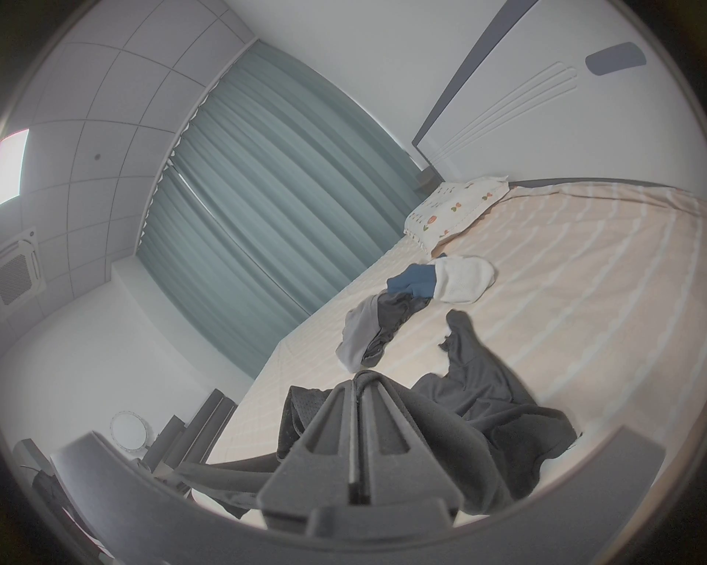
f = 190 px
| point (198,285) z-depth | 78.2 in |
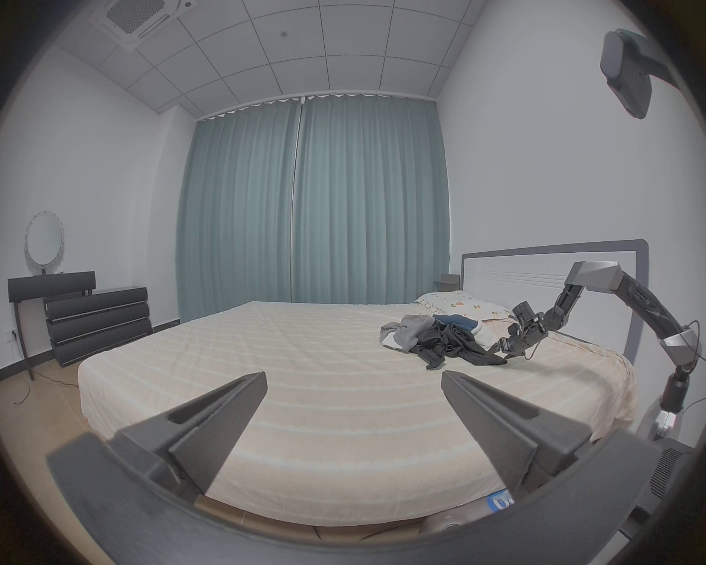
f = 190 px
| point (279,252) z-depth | 76.0 in |
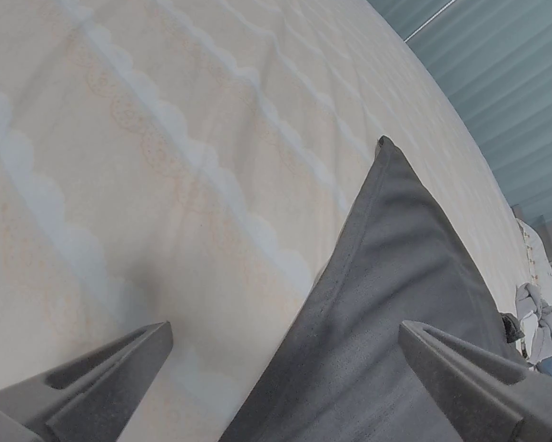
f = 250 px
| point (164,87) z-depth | 5.1 in |
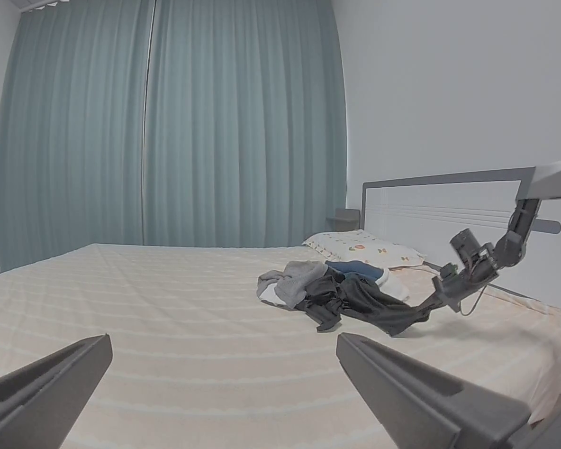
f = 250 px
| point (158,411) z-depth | 11.3 in |
